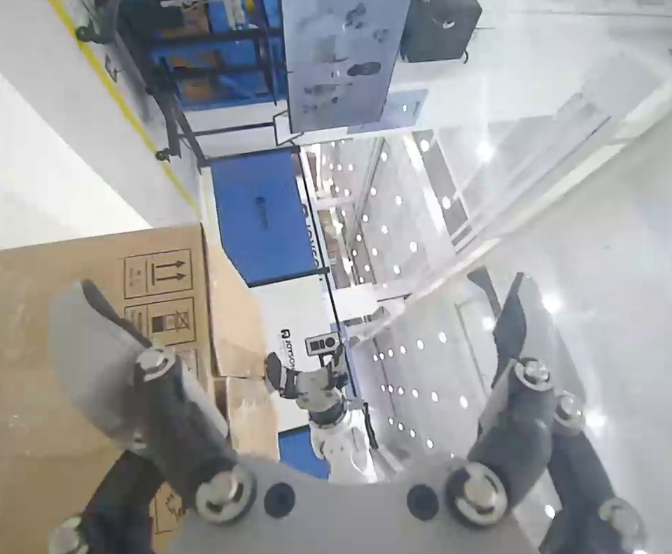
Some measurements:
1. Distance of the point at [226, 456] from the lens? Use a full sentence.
Looking through the camera, the point at [226, 456] is about 0.072 m away.
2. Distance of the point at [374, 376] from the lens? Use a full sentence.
Looking through the camera, the point at [374, 376] is about 7.469 m away.
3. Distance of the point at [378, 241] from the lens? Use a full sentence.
Looking through the camera, the point at [378, 241] is about 6.517 m away.
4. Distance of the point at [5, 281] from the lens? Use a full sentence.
Looking through the camera, the point at [5, 281] is about 0.242 m away.
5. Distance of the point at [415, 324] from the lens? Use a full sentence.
Looking through the camera, the point at [415, 324] is about 7.040 m away.
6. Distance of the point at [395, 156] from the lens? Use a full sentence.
Looking through the camera, the point at [395, 156] is about 5.531 m away.
